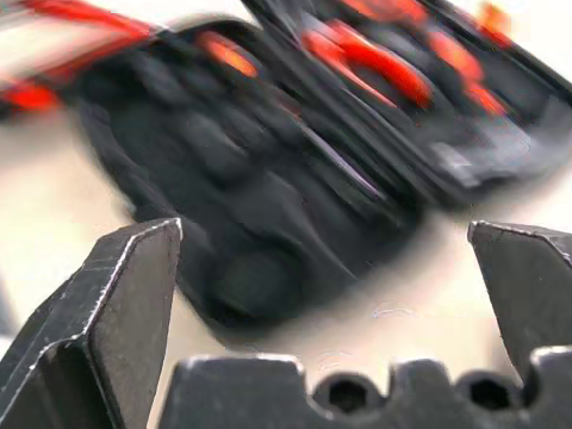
In the actual world, point (496, 56) is how far from the open case seen at (277, 175), in cm?
18.1
What distance separates the open case seen at (277, 175) from the camera, in cm?
26.7
Would you say point (510, 191) sits under 18 cm away from the camera?
No
Point (496, 56) and point (254, 187): which one is nearer to the camera?
point (254, 187)
What is the Euclidean distance between point (254, 187) and point (4, 98), in cm?
19.2
Please report the distance between the lens and point (380, 191). Give it in cm.
25.5
